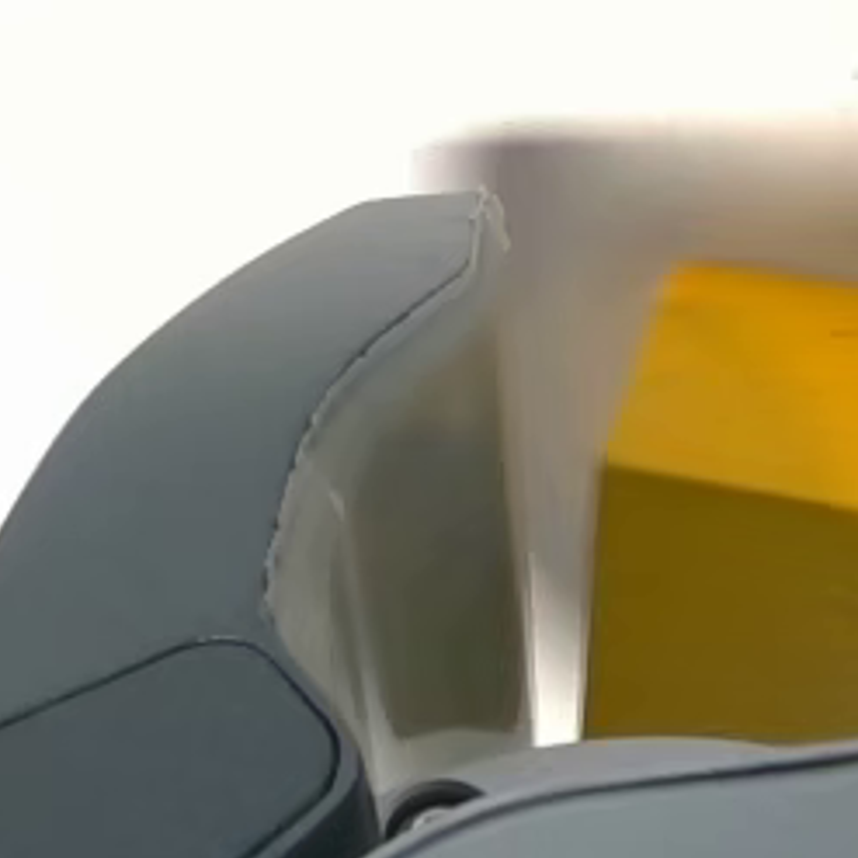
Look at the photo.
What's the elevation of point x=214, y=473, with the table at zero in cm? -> 7.3 centimetres
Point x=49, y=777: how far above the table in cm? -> 9.6 centimetres
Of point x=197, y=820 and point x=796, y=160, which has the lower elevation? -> point x=796, y=160
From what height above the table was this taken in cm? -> 13.2 centimetres
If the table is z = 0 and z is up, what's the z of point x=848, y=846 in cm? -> 9.4 centimetres
